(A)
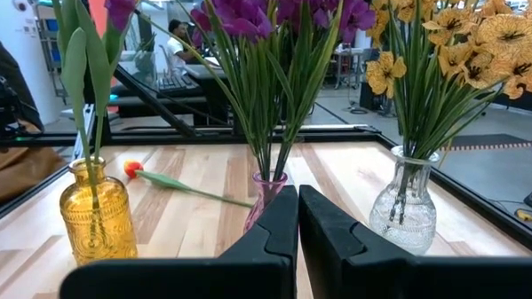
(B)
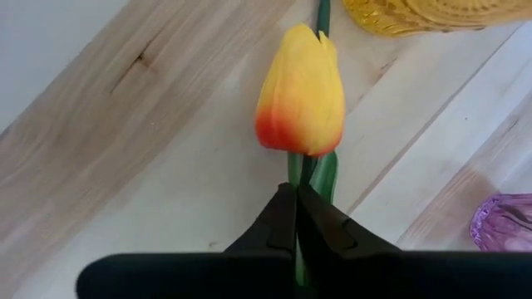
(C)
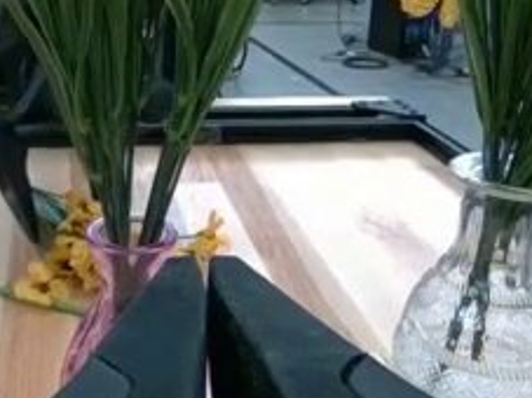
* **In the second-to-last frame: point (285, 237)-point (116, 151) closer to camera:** point (285, 237)
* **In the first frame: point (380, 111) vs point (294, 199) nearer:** point (294, 199)
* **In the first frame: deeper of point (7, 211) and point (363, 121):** point (363, 121)
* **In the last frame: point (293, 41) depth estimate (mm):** 4937
